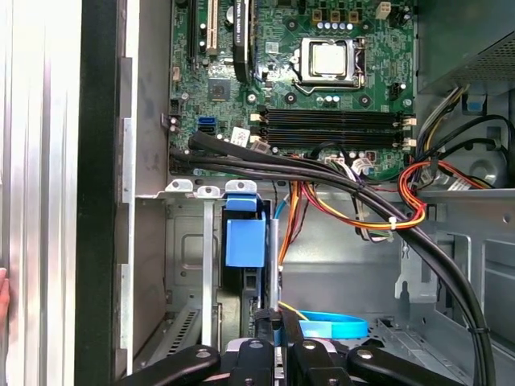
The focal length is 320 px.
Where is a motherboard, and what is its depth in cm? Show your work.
Pixel: (274, 76)
Opposite edges: (170, 84), (413, 90)
Apparent span = sqrt((413 - 170)^2 + (90 - 84)^2) = 243 px
Real span ≈ 24.5 cm
Depth = focal length * real span / apparent span = 320 * 24.5 / 243 = 32.3 cm
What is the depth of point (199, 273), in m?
0.327
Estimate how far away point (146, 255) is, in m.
0.259
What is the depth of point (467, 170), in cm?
33.1
